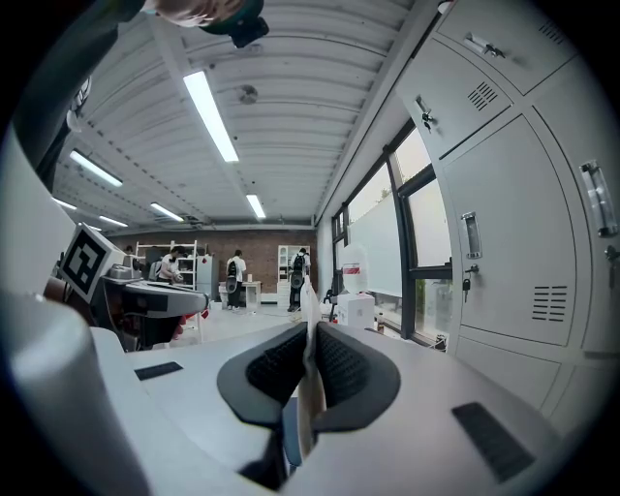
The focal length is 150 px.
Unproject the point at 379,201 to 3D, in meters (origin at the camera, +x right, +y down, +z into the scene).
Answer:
(0.987, -0.746, 2.038)

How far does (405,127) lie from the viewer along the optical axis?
1222 mm

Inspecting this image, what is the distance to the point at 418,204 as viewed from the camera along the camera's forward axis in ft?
4.06

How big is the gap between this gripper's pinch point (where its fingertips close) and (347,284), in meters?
1.44

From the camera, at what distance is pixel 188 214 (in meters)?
3.72

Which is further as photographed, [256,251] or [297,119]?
[256,251]

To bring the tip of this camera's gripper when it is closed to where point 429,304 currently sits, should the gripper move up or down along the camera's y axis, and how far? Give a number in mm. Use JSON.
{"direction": "down", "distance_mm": 481}

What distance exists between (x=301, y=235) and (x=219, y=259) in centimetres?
297.9

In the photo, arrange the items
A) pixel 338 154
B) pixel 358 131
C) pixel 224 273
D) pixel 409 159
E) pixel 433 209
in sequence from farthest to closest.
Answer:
1. pixel 224 273
2. pixel 338 154
3. pixel 358 131
4. pixel 409 159
5. pixel 433 209

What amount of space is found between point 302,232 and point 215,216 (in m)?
3.09

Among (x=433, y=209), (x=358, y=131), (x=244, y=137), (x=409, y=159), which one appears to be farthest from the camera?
(x=244, y=137)

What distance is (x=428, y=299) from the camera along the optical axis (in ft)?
3.88

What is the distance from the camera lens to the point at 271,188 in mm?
3193

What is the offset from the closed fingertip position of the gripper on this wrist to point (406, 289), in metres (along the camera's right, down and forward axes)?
(0.950, 0.344, 1.215)

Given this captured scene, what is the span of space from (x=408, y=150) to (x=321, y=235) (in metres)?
3.48

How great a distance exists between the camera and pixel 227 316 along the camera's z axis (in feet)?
10.36

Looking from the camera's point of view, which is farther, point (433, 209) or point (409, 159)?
point (409, 159)

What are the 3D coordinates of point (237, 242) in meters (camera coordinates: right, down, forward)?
(-2.618, -0.263, 4.689)

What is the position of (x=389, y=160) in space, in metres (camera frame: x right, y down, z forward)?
(0.945, -1.121, 1.530)

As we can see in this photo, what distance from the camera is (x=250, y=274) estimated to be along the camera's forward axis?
178.96 inches

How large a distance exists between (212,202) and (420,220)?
15.110ft

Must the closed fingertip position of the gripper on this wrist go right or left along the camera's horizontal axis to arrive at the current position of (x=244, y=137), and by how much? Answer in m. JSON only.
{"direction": "left", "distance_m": 1.004}

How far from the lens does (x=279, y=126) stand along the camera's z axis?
63.15 inches

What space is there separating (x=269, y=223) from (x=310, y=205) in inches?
62.63

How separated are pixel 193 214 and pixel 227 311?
3.10m

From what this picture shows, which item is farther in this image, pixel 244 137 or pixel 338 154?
pixel 338 154

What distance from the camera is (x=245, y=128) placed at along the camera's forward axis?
5.096ft
